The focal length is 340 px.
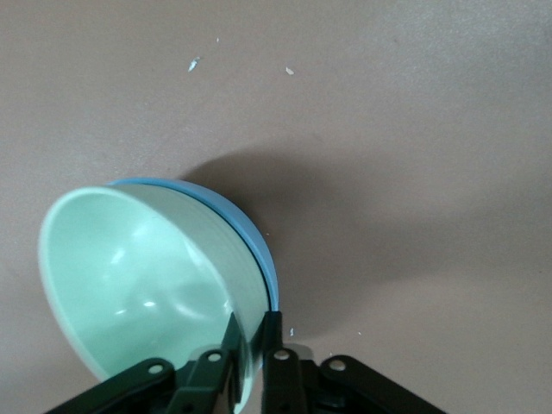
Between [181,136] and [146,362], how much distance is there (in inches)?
5.47

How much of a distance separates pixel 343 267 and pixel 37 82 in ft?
0.764

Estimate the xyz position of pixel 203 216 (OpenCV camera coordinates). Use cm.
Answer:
(-3.2, 0.4, 14.4)

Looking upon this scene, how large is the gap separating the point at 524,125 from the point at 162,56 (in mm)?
204

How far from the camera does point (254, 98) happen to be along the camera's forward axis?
0.638 feet

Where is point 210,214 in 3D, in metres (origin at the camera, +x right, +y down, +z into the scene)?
(-0.030, 0.003, 0.150)

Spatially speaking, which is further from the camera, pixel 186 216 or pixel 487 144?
pixel 487 144

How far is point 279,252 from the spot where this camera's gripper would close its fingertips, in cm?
6.1

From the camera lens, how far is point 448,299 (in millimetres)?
202

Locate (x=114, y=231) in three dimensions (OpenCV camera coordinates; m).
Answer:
(-0.090, 0.013, 0.182)

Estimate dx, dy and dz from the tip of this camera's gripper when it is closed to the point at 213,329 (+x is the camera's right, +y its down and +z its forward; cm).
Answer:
(-2.8, 1.2, 3.4)

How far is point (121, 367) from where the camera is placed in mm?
179

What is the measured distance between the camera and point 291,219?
0.208 meters

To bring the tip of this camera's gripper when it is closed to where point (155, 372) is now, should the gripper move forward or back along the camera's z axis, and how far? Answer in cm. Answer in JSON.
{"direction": "back", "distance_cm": 5.7}

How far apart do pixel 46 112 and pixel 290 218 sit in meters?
0.178

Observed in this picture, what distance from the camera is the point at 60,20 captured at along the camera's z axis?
0.204 meters

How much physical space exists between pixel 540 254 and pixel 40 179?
12.70 inches

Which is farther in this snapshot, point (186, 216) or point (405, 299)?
point (405, 299)

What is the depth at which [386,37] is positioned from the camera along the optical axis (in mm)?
172

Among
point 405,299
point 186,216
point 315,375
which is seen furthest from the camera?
point 405,299

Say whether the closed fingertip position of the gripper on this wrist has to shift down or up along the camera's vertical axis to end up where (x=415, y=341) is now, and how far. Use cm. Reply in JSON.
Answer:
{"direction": "down", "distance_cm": 2.6}

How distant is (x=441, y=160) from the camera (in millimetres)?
183

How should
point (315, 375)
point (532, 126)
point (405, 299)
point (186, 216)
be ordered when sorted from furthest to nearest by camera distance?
point (405, 299) → point (532, 126) → point (186, 216) → point (315, 375)

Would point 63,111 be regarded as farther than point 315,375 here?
Yes

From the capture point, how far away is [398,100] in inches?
7.05

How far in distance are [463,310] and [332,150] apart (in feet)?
0.413

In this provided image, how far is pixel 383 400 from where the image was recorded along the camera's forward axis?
0.092m
